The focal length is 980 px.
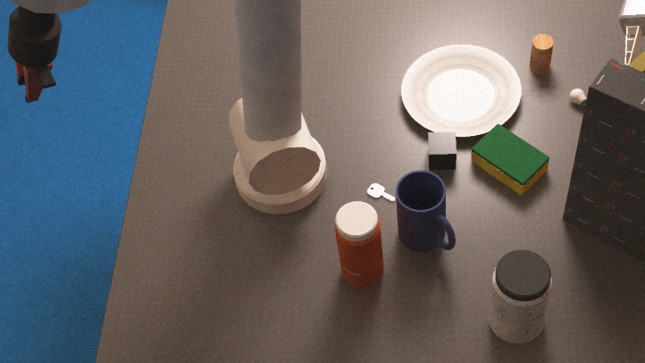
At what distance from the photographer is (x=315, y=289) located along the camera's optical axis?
1.412m

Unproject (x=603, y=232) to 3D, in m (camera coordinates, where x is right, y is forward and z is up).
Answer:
(0.396, 1.396, -0.072)

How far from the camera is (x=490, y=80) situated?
158.8 cm

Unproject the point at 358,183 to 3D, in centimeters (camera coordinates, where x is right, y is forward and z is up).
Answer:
(5.5, 150.7, -0.3)

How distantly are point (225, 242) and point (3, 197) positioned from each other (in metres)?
1.044

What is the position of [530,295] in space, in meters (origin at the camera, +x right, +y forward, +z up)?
(0.257, 1.225, -0.141)

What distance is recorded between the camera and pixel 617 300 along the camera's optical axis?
1359 mm

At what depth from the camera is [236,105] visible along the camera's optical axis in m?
1.445

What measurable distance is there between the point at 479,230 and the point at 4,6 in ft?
5.735

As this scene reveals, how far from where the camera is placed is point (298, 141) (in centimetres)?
139.0

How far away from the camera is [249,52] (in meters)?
1.251

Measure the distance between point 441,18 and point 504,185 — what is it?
35.5 centimetres

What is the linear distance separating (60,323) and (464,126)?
1.049 metres

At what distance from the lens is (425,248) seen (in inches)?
55.94

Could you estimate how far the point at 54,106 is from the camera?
96.67 inches

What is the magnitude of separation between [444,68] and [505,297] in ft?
1.618

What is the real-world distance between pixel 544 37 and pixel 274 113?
488mm

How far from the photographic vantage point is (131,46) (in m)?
2.545
